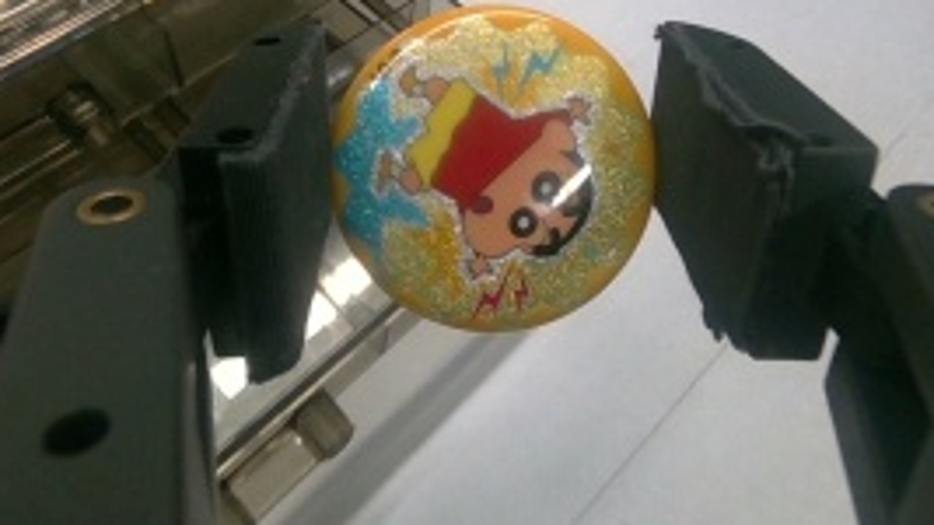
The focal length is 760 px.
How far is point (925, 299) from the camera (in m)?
0.065
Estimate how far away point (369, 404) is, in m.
0.203
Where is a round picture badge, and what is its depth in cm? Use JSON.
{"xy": [494, 166], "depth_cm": 9.4}
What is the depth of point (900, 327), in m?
0.069
